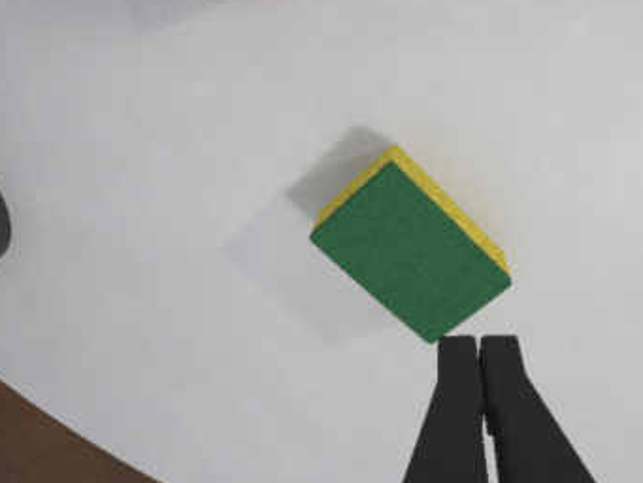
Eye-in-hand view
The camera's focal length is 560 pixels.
[request] Which of pixel (357, 319) and pixel (640, 121) is the camera farther from? Answer in a sentence.
[reply] Measured from the camera, the farther of pixel (357, 319) and pixel (640, 121) is pixel (357, 319).
[request] Pixel (138, 451) or the sponge seen at (412, 246): which one is nearer the camera? Answer in a sentence.
[reply] Of pixel (138, 451) and the sponge seen at (412, 246), nearest the camera position is the sponge seen at (412, 246).
[request] Range to pixel (172, 363)? A rough figure will do. Answer in a sentence.
[reply] The camera's distance to pixel (172, 363) comes out to 433 mm.
[request] Find the real distance, not the image one, between the sponge seen at (412, 246) and pixel (172, 363). A rough figure will do. Answer in a sentence.
[reply] In the real scene, the sponge seen at (412, 246) and pixel (172, 363) are separated by 233 mm, point to point.
[request] Estimate the camera's range to pixel (398, 449). A rough figure will do. Answer in a sentence.
[reply] In camera coordinates, pixel (398, 449) has a depth of 438 mm.
[request] i need the depth for pixel (559, 331)
A rough figure will do. Answer in a sentence.
[reply] The image puts pixel (559, 331) at a depth of 361 mm.
[request] Between pixel (357, 319) and pixel (138, 451), how far is it? A rough figure will do. Answer in a sentence.
[reply] The vector from pixel (138, 451) to pixel (357, 319) has a length of 282 mm.
[request] distance from camera to pixel (242, 199)? A rough figure will do. Answer in a sentence.
[reply] From where the picture was taken, pixel (242, 199) is about 354 mm away.
